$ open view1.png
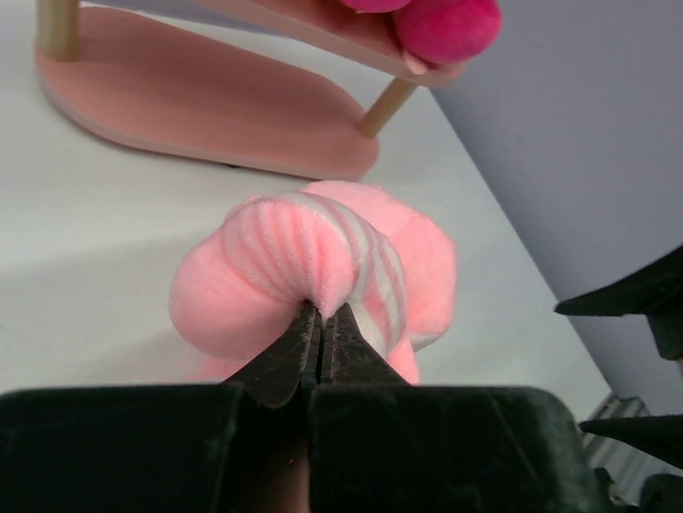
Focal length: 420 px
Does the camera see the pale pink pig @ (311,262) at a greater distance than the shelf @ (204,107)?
no

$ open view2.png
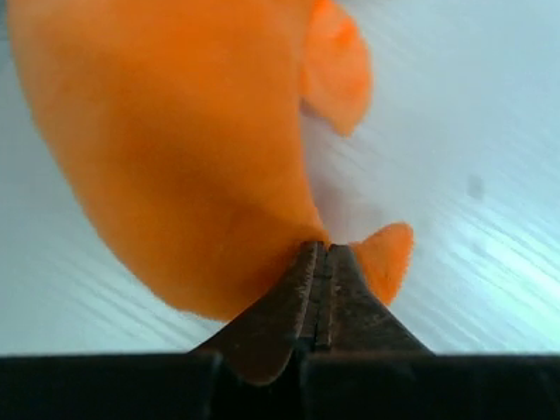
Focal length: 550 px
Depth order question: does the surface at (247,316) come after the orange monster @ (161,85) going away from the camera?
no

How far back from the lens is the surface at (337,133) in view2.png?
176 mm

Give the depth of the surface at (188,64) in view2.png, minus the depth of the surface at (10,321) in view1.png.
-146 mm

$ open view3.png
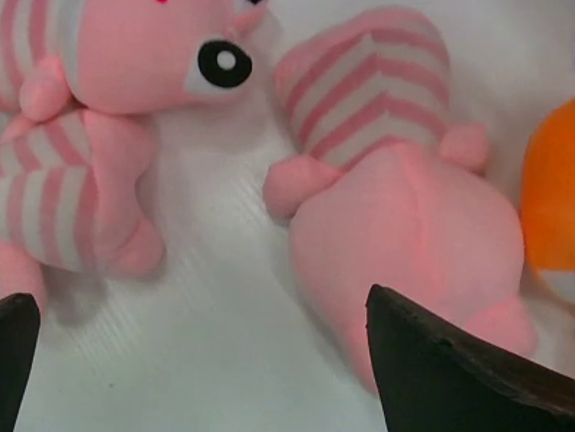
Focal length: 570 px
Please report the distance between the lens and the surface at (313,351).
333 mm

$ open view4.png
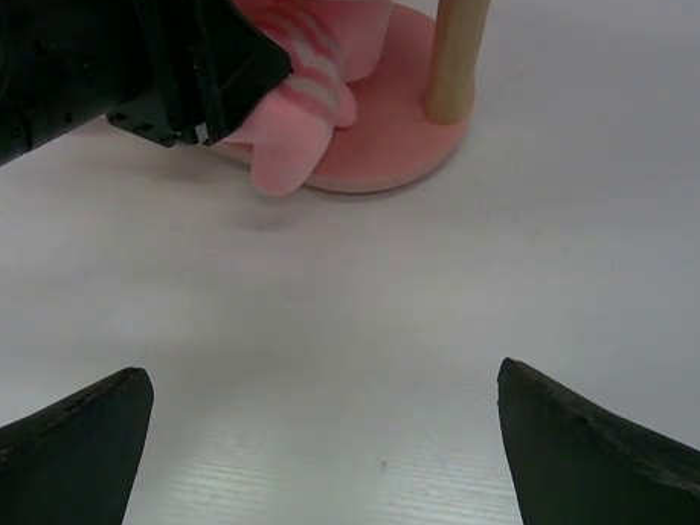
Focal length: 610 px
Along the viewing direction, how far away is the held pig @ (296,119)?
376 mm

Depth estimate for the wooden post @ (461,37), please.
375 mm

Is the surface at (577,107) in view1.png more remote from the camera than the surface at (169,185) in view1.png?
yes

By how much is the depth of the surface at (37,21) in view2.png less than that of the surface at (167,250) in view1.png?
232 mm

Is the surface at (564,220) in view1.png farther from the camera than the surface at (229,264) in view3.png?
yes

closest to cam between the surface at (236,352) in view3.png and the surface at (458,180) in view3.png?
the surface at (458,180) in view3.png

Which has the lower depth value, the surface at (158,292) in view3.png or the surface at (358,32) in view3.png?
the surface at (358,32) in view3.png

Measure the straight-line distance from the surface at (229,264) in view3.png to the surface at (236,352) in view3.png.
52 mm

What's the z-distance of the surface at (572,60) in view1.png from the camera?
664 mm

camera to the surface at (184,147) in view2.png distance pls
150 mm

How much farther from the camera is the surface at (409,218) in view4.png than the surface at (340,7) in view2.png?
272 mm

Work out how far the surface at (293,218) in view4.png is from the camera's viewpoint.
441 mm

